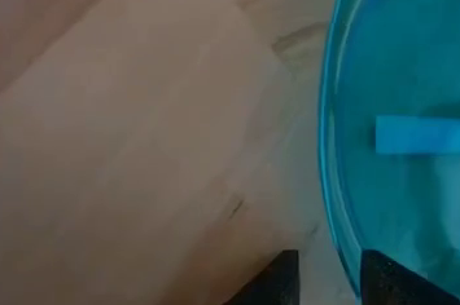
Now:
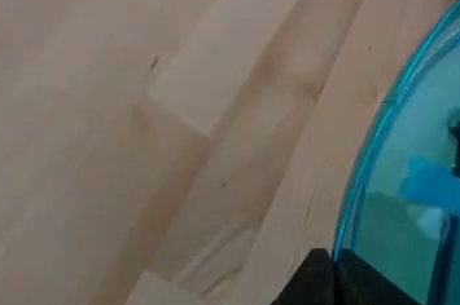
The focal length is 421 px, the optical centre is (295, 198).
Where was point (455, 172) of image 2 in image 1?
moved
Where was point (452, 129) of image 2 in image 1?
moved
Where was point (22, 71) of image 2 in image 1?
out of view
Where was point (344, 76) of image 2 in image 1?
out of view
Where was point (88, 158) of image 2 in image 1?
out of view
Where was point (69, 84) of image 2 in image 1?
out of view
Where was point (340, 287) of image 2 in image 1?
on the gripper
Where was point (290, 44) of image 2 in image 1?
out of view
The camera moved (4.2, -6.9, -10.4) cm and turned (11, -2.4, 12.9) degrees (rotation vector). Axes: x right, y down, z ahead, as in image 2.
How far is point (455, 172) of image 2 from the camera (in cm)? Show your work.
In image 1: it moved, so can't triangulate
Estimated depth ≈ 14.6 cm
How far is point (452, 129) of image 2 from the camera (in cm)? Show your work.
In image 1: it moved, so can't triangulate
Estimated depth ≈ 14.3 cm
